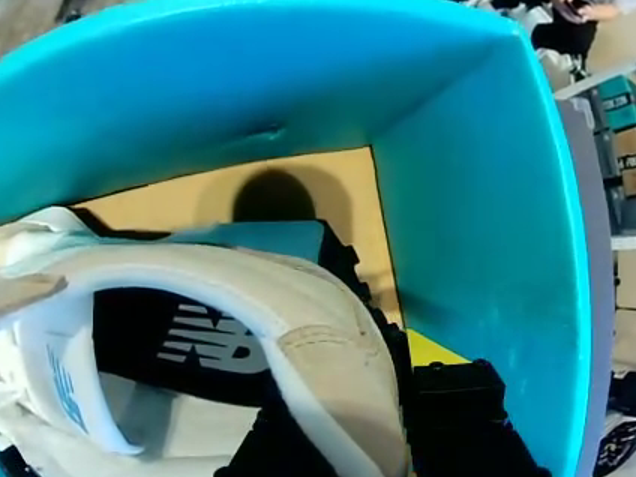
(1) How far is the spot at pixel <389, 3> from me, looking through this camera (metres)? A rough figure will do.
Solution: Looks like 0.06 metres.
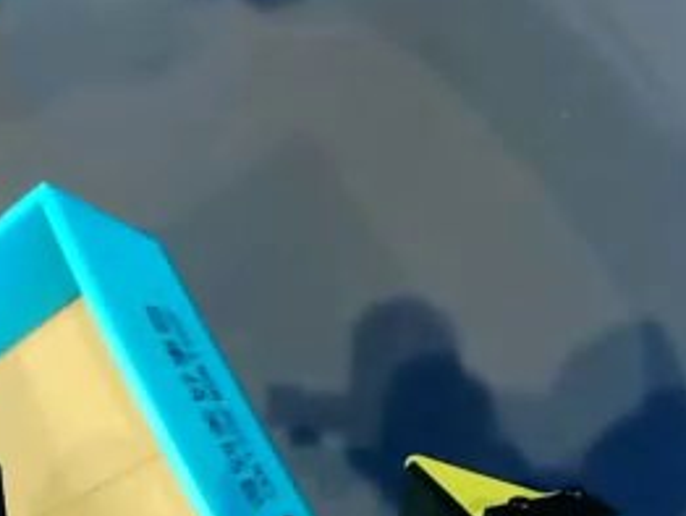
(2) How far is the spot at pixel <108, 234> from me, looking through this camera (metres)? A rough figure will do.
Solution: Looks like 0.33 metres.
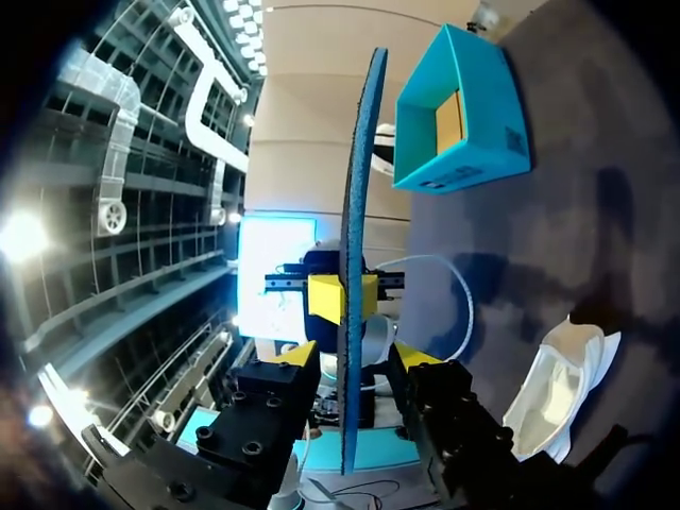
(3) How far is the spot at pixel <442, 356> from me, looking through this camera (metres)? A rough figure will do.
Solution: Looks like 0.54 metres.
